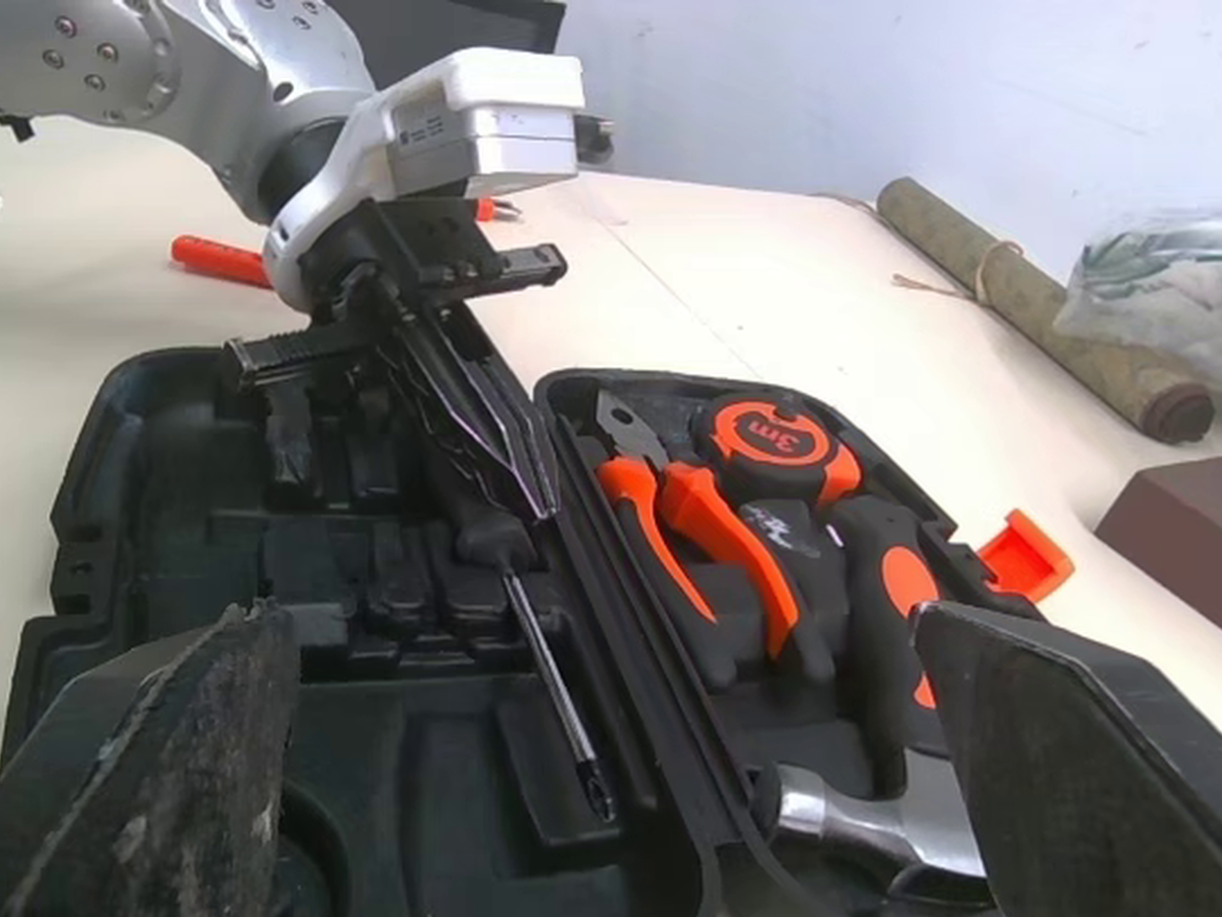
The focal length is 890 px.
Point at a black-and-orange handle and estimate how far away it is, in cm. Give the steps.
Location: (764, 446)
Edges: (697, 446), (853, 455)
Apparent size = √((853 - 697)² + (455 - 446)²) = 156 px
Physical size ≈ 6.3 cm
Depth = focal length · physical size / apparent size = 890 · 6.3 / 156 = 35.9 cm
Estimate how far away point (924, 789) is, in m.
0.22
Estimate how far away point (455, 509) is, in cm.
27.7
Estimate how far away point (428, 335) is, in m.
0.27
